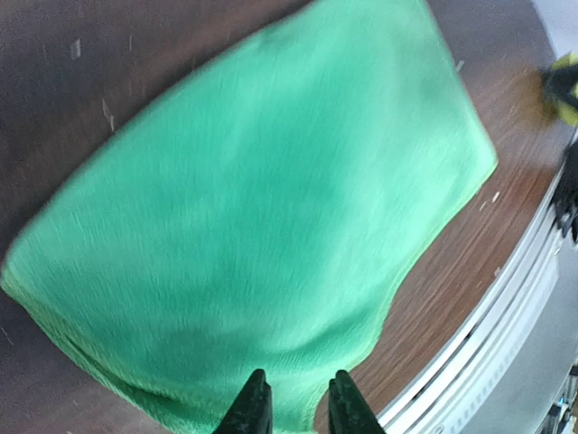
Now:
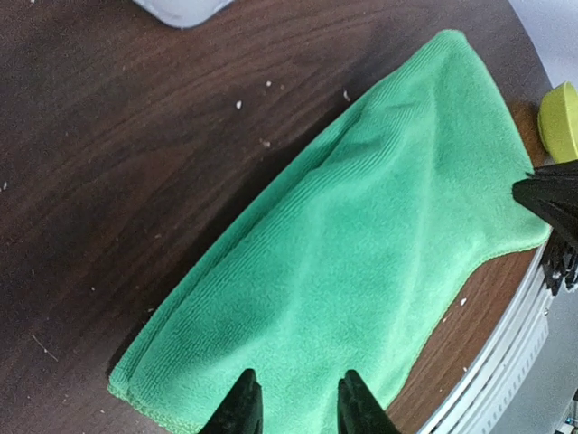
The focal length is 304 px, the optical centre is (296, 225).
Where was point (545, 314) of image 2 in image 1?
[556, 252]
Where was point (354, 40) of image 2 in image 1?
out of view
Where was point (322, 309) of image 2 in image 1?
[400, 130]
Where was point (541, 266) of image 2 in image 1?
[551, 206]
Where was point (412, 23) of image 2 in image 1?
out of view
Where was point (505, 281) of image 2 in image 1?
[525, 199]
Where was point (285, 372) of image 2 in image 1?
[370, 179]
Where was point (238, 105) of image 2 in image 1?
out of view
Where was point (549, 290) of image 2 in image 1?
[560, 231]
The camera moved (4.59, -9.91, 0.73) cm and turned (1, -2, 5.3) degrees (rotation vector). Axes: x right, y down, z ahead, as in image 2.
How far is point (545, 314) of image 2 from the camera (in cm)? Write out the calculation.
Same point in image 1: (556, 252)
Lens distortion: too large to triangulate
Depth by eye ≈ 28.5 cm
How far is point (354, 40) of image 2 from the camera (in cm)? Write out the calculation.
Same point in image 1: out of view, so can't triangulate
Depth by eye ≈ 17.5 cm
